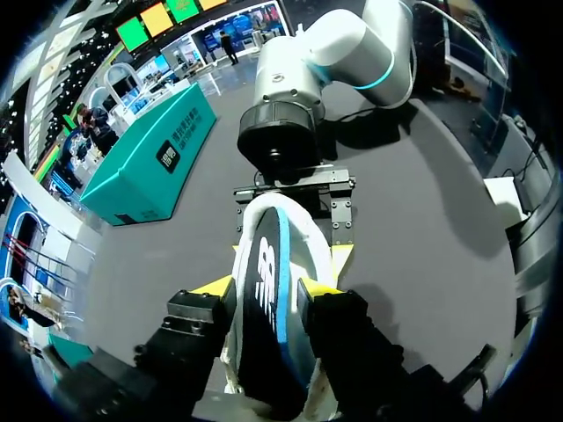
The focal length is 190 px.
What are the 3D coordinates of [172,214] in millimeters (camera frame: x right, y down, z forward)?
(-201, 11, 333)

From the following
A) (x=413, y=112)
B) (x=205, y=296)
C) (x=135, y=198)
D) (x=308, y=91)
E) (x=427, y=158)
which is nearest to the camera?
(x=205, y=296)

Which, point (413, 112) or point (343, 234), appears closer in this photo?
point (343, 234)

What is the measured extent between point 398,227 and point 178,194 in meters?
0.395

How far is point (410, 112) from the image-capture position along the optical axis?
0.997 ft

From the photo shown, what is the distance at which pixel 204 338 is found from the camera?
0.065m

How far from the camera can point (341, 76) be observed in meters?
0.196

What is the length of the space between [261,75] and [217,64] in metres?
7.212

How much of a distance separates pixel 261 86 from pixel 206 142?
296 mm

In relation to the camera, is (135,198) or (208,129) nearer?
(135,198)

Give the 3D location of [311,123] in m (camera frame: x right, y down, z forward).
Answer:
(0.033, -0.075, 0.148)

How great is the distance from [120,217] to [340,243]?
473 mm

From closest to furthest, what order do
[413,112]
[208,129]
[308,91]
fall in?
[308,91] → [413,112] → [208,129]

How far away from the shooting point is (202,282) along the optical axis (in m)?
0.236

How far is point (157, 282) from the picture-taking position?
0.256m

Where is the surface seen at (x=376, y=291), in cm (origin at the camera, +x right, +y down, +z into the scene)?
(11.4, 9.1, 16.9)

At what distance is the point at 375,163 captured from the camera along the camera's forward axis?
261mm

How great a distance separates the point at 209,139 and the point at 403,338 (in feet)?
1.827

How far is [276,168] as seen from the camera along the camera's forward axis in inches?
6.98

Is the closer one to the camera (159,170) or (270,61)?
(270,61)

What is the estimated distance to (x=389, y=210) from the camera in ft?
0.703

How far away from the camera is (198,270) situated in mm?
250

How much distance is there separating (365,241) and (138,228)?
45.3 cm
